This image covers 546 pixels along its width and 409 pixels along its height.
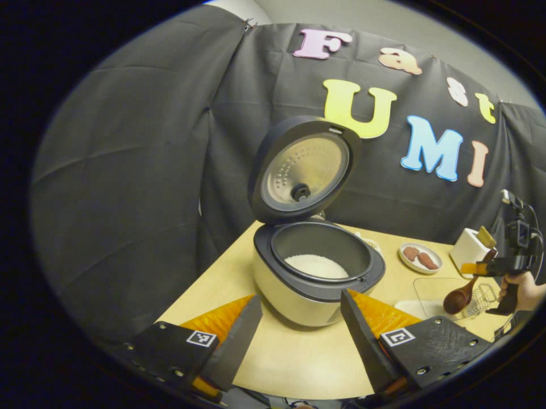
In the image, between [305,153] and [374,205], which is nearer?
[305,153]

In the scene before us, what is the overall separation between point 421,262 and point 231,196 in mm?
948

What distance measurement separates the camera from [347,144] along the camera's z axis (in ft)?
1.084

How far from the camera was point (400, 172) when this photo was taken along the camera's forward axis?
0.689 meters

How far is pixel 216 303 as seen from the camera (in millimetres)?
338

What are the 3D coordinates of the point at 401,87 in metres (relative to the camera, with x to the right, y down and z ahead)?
(0.584, -0.669, 0.533)

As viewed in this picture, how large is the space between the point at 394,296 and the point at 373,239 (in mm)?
375

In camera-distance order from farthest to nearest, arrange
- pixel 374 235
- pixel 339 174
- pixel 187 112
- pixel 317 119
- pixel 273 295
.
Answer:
pixel 374 235 > pixel 187 112 > pixel 339 174 > pixel 273 295 > pixel 317 119

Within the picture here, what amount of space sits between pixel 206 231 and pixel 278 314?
80.2cm

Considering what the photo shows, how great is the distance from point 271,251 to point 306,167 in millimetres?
206

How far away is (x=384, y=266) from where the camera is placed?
0.287m

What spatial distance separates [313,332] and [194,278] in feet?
2.650

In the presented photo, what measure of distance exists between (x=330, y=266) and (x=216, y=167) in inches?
29.33

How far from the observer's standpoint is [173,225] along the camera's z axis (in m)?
0.738

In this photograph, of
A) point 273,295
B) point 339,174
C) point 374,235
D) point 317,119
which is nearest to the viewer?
point 317,119

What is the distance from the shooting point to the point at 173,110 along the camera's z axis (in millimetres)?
579

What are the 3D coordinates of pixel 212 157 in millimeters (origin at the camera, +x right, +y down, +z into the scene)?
(-313, -268, 863)

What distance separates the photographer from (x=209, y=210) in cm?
98.3

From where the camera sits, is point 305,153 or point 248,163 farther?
point 248,163

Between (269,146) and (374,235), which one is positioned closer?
(269,146)

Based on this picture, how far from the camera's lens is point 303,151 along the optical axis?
327mm

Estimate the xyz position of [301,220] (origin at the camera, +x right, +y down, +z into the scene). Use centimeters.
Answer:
(7.0, 4.5, 45.1)

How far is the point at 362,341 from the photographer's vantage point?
6.2 centimetres
